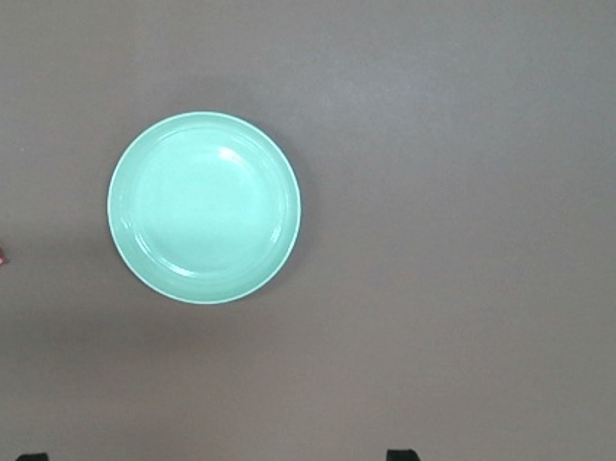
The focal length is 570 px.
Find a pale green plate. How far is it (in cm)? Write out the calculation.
Position in the image: (205, 209)
Endpoints: (108, 208), (302, 208)
Size in pixels = 302 - 108 = 194 px
True size ≈ 19.9 cm
Distance from the camera = focal length × true size / size in pixels = 570 × 19.9 / 194 = 58.5 cm
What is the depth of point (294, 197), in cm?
58.3
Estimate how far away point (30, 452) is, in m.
0.66
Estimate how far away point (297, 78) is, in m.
0.58
